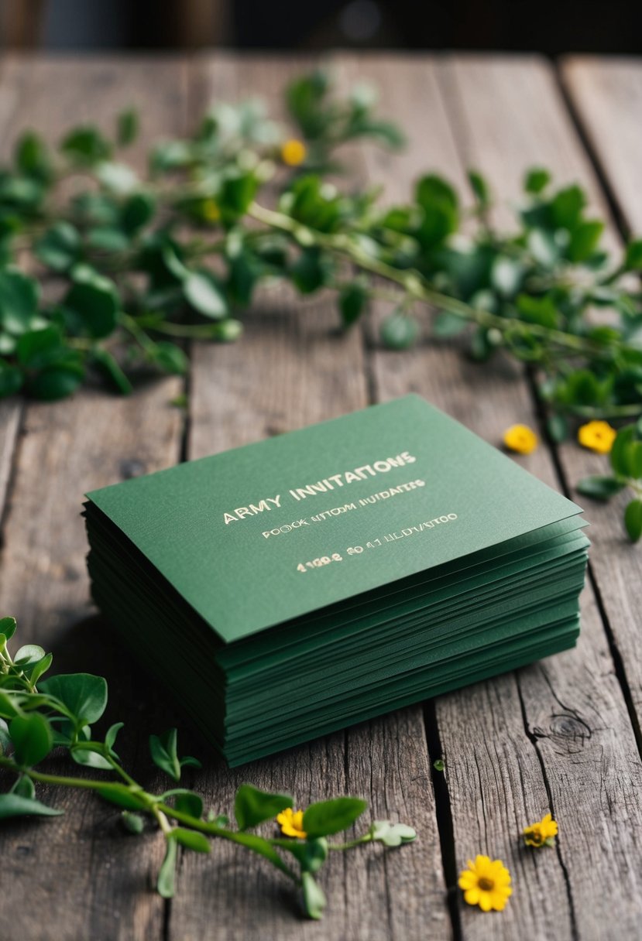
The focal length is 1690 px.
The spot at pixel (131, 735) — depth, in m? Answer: 0.327 m
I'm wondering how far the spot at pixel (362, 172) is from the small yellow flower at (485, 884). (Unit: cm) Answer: 32.5 cm
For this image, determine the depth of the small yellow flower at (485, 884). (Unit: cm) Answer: 29.8 cm
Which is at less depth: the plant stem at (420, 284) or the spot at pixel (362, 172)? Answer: the plant stem at (420, 284)
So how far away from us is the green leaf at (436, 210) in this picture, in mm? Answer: 459 mm
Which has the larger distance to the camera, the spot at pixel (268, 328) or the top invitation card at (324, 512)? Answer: the spot at pixel (268, 328)
